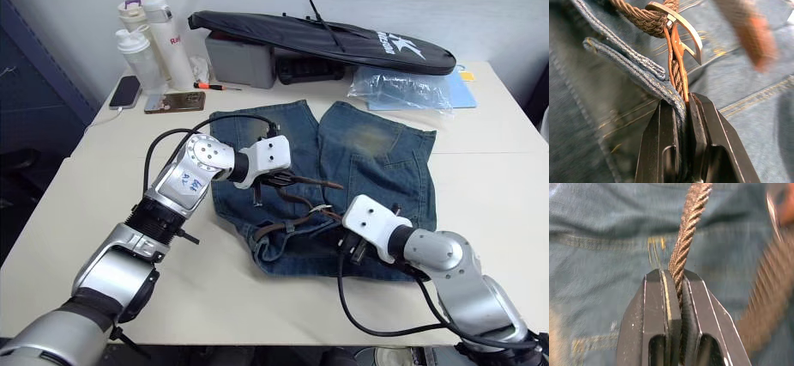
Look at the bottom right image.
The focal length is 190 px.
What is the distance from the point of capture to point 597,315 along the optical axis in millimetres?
170

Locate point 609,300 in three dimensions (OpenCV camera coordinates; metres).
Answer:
(-0.057, 0.024, 0.170)

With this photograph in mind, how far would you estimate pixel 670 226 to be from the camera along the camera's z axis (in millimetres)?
168

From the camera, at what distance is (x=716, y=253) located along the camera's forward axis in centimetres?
15.5

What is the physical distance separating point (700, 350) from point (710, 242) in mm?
109

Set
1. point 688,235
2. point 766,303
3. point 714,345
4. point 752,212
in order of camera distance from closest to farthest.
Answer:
point 714,345, point 688,235, point 766,303, point 752,212

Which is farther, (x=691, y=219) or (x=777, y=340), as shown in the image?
(x=777, y=340)

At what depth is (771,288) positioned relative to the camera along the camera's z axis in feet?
0.395

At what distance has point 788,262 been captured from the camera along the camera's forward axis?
0.119m

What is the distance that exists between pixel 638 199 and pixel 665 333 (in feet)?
0.512

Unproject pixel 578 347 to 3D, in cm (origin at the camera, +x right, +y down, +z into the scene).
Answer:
(-8.3, 6.6, 16.7)

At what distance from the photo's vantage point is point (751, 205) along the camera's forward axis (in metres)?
0.158

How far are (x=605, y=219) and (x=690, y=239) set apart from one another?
0.412 feet

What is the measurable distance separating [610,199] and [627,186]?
0.073 feet

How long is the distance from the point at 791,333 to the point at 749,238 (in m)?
0.074

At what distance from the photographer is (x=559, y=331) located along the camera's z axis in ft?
0.584

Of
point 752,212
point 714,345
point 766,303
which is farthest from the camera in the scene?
point 752,212

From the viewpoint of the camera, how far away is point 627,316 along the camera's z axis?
0.215 ft

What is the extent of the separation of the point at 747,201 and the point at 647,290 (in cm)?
13.3

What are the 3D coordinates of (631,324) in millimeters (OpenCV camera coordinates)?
(-13, 17, 63)

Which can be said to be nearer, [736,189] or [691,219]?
[691,219]

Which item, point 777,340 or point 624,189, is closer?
point 777,340

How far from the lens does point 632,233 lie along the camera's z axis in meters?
0.176
